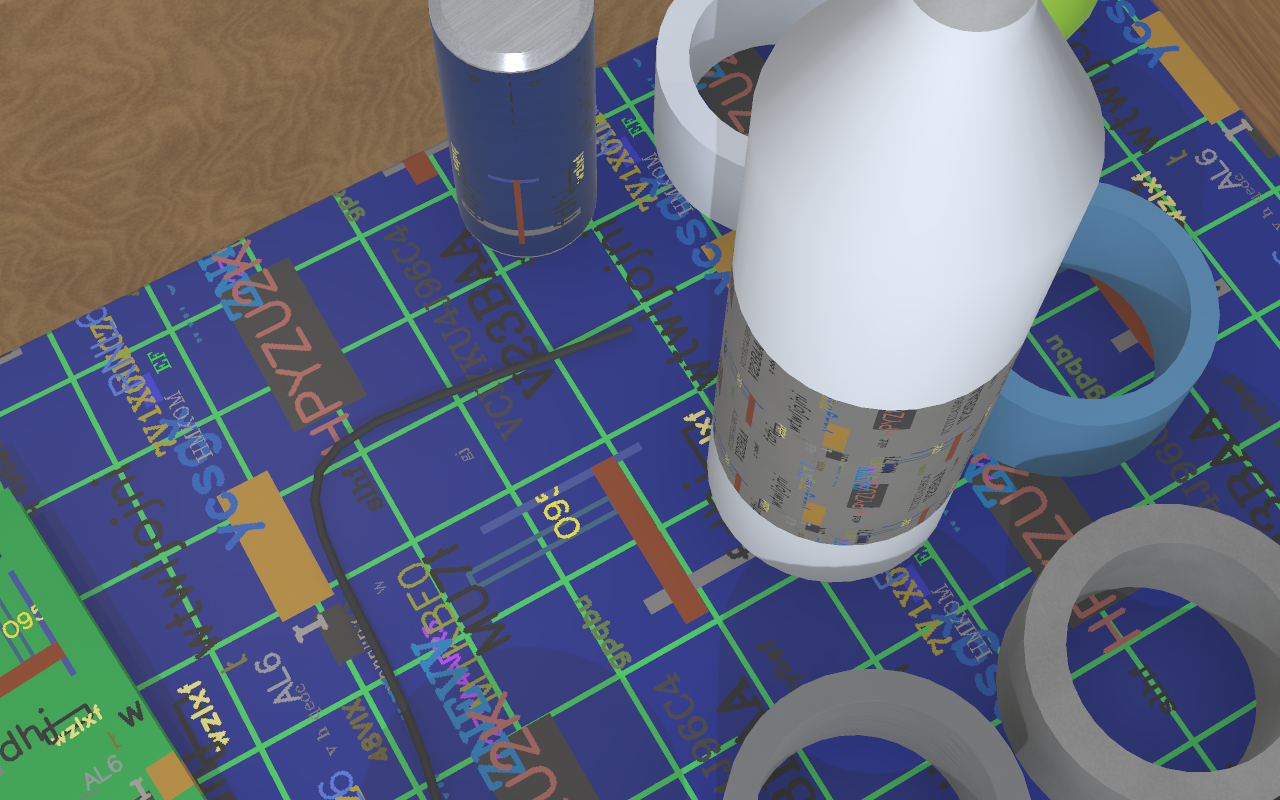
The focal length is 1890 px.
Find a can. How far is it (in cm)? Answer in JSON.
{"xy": [520, 118], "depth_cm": 62.1}
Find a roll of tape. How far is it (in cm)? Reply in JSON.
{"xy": [1172, 564], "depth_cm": 64.2}
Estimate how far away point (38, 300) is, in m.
1.217
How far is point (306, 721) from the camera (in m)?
0.644
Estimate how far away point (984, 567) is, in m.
0.669
